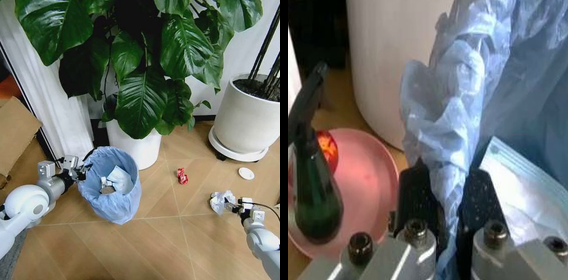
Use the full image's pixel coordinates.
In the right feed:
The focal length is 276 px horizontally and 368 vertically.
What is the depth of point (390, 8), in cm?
40.1
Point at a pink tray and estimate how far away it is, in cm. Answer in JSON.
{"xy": [368, 196], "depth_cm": 52.1}
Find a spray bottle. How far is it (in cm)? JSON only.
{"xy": [312, 187], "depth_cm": 39.5}
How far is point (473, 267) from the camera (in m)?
0.10
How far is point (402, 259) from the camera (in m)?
0.08
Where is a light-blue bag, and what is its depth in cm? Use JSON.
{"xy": [555, 83], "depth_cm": 20.9}
